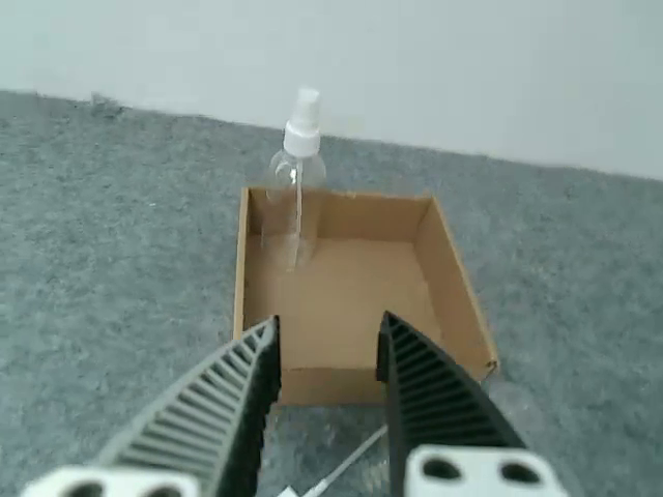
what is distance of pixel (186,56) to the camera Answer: It's 20.8 inches away.
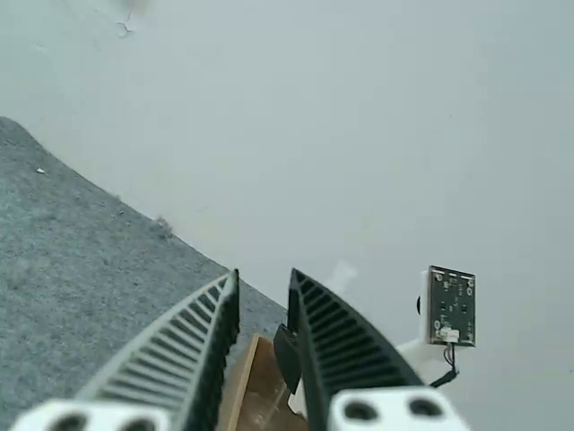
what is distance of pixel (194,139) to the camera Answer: It's 17.9 inches away.
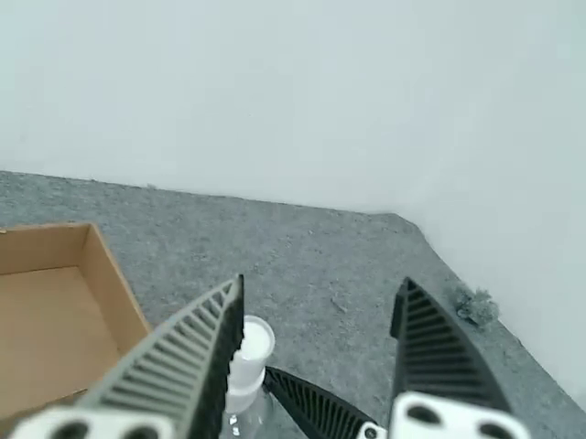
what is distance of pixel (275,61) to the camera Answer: It's 20.9 inches away.
